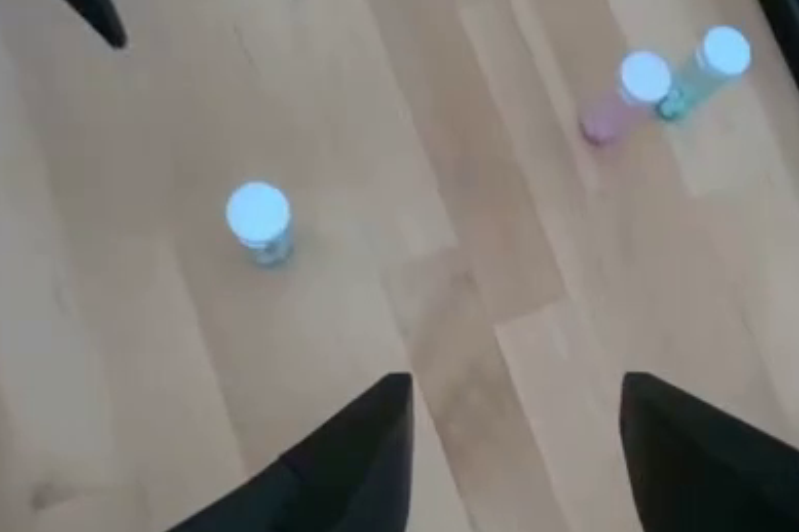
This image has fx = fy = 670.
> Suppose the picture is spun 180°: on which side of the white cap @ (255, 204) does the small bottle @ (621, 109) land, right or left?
Left
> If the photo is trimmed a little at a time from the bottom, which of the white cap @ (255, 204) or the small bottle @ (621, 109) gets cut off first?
The white cap
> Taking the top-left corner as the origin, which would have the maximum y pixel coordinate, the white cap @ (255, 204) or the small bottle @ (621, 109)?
The white cap
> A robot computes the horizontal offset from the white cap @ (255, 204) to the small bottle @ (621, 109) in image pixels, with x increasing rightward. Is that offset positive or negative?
Positive
